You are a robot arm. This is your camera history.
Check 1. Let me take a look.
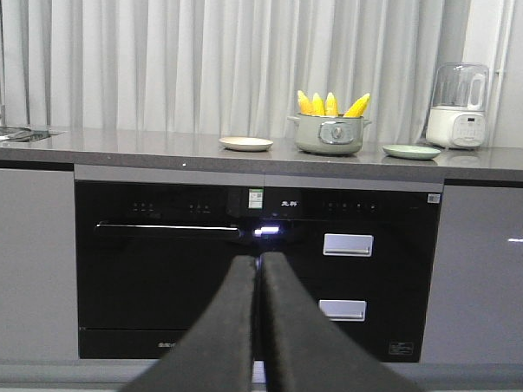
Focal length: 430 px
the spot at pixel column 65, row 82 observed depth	1.85 m
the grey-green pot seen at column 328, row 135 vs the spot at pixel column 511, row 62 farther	the spot at pixel column 511, row 62
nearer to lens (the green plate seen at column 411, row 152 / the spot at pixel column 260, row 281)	the spot at pixel column 260, row 281
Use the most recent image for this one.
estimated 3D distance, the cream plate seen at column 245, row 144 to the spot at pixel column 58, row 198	0.64 m
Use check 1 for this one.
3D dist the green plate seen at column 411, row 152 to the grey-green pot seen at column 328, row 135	0.31 m
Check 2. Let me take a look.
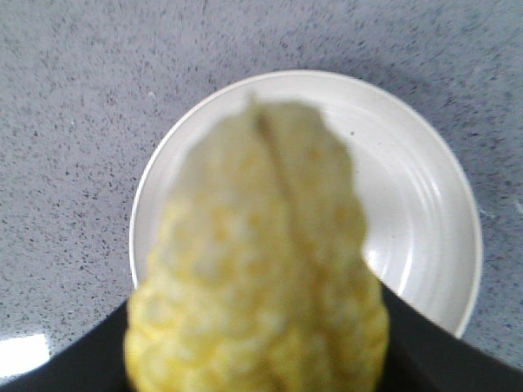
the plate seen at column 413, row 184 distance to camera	0.25 m
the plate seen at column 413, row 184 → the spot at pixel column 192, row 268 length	0.22 m
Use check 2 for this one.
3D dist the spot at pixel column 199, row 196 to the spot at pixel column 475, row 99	0.25 m
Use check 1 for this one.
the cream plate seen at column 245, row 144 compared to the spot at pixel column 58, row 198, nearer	the spot at pixel column 58, row 198
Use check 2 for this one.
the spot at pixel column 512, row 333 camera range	0.26 m
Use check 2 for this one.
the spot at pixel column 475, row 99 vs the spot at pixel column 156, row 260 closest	the spot at pixel column 156, row 260
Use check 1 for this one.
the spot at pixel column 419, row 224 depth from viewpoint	1.44 m
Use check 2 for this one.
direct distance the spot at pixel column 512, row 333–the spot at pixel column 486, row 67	0.16 m
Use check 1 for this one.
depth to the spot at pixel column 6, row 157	1.27 m
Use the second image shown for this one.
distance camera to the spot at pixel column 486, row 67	0.26 m
